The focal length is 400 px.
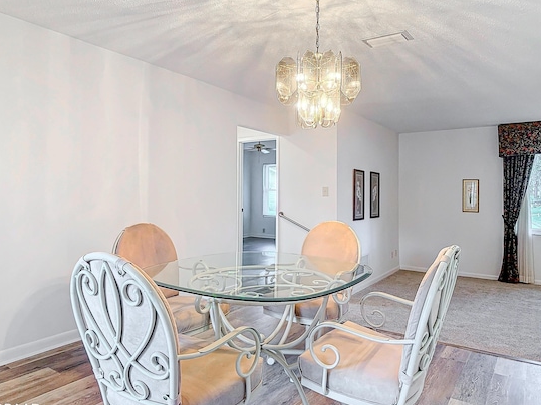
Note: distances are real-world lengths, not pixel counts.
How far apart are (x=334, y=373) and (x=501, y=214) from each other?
5.45 metres

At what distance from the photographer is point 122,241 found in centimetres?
257

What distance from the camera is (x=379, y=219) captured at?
19.9ft

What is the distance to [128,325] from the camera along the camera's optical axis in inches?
51.3

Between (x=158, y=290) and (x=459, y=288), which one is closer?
(x=158, y=290)

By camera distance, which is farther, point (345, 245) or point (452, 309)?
point (452, 309)

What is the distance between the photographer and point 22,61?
103 inches

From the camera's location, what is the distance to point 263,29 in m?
2.61

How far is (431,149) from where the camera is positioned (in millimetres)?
6546

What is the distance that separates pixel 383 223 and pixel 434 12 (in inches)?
166

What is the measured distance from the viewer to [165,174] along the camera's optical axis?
355 cm

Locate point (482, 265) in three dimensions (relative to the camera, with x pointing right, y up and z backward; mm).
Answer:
(3257, -961, -6184)

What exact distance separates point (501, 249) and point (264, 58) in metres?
4.91

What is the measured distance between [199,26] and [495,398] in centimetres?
290

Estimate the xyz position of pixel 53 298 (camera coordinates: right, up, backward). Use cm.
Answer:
(-153, -67, -284)

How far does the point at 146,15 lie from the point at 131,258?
153 centimetres

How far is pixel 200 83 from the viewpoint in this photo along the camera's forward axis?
12.6 ft

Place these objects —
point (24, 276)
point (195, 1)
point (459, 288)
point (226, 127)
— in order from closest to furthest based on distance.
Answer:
point (195, 1), point (24, 276), point (226, 127), point (459, 288)

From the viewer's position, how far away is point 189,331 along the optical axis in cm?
241

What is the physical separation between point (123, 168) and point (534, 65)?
11.3 ft

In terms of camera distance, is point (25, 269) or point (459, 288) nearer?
point (25, 269)

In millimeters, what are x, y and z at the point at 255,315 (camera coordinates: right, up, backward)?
(-143, -1076, -3853)

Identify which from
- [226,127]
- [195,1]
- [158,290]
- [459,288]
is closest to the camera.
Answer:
[158,290]
